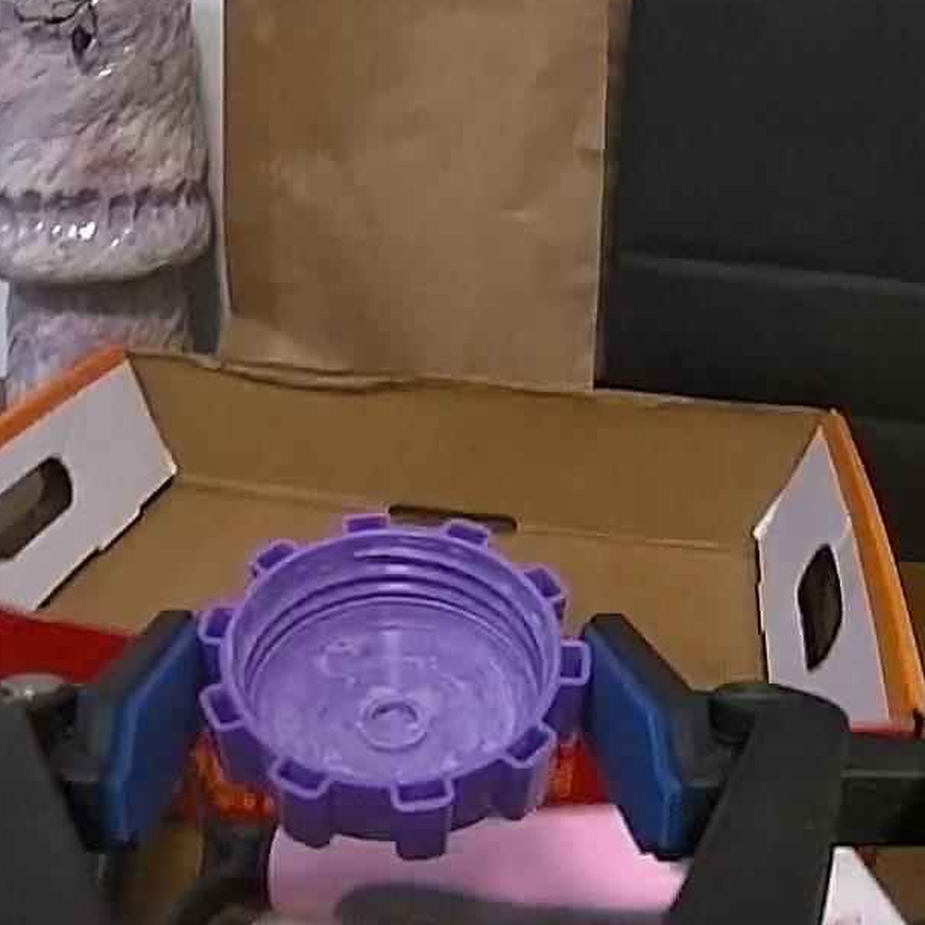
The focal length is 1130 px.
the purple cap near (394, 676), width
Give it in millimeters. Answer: Just about 43 mm.
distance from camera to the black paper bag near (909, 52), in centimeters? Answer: Somewhere near 42.2 cm.
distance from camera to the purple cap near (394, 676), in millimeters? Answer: About 140 mm.
